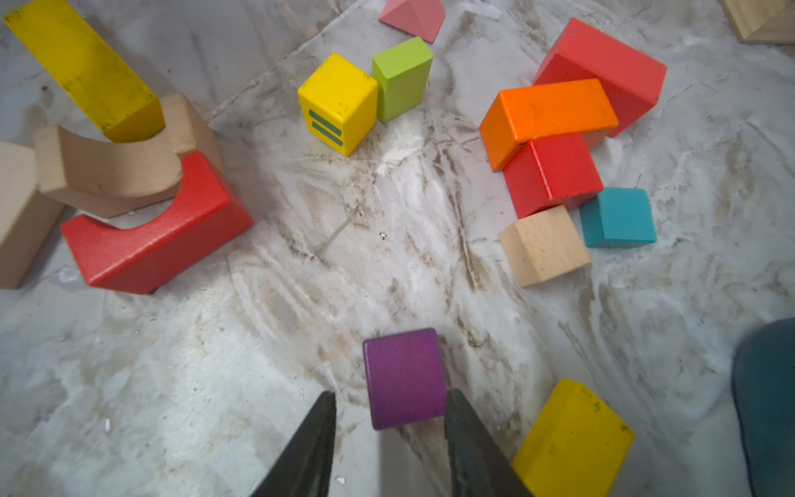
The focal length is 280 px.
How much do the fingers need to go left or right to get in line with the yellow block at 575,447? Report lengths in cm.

7.5 centimetres to the right

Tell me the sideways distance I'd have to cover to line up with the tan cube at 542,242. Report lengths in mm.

71 millimetres to the right

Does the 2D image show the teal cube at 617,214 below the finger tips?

No

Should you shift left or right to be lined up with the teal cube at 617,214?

Right

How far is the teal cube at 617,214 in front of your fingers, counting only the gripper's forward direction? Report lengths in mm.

Around 76 millimetres

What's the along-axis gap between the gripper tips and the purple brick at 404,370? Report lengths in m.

Around 0.011 metres

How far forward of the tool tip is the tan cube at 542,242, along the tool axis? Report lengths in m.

Around 0.057 metres

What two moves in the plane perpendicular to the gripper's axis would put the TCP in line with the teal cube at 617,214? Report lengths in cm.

11.7 centimetres to the right, then 3.6 centimetres up

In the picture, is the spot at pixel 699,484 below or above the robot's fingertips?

Below

